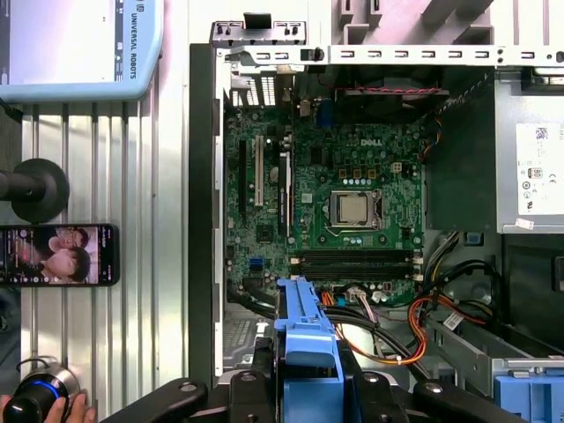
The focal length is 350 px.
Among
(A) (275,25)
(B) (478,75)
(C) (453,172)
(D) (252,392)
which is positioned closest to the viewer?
(D) (252,392)

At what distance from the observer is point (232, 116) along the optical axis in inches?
17.07

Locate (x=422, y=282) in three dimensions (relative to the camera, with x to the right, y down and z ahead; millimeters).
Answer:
(171, 81, 424)

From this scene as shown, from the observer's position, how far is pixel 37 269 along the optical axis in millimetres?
436

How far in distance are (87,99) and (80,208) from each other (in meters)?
0.138

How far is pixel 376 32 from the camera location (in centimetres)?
44.5

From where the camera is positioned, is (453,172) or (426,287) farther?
(426,287)

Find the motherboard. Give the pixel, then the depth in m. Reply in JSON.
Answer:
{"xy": [352, 211], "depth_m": 0.426}

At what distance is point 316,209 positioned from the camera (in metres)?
0.431

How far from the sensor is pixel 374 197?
42.8cm

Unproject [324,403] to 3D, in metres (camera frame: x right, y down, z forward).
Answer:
(0.015, 0.064, 0.118)

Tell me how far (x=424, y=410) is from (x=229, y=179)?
1.188ft

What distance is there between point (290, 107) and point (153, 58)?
0.173 meters

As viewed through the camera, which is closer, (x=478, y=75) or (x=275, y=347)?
(x=275, y=347)

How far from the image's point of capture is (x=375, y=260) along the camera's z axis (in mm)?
426

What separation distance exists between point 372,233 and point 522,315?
0.194 m

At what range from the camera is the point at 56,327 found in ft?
1.463

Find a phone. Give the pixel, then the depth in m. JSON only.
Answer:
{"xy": [58, 256], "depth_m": 0.436}

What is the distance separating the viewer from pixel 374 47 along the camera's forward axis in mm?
280
